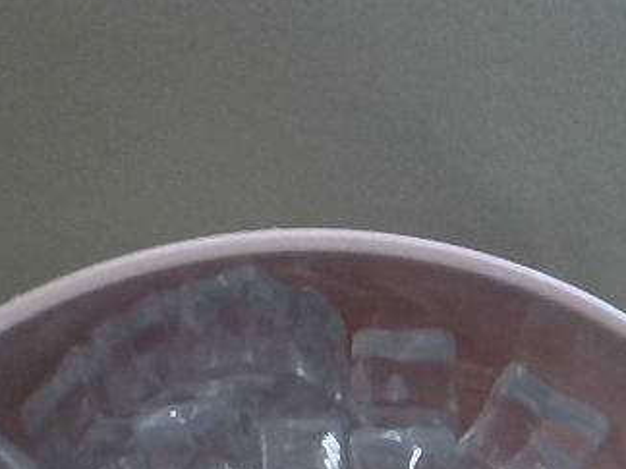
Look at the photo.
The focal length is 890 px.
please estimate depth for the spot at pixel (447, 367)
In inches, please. Approximately 7.8 in.
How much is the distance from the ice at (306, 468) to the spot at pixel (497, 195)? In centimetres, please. Approximately 10.0 cm.
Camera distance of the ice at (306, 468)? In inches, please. Approximately 7.4 in.
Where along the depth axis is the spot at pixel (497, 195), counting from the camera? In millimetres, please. Approximately 251 mm.
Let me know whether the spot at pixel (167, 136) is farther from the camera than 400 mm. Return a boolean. False
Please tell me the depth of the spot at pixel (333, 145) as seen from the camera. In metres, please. Approximately 0.241 m.
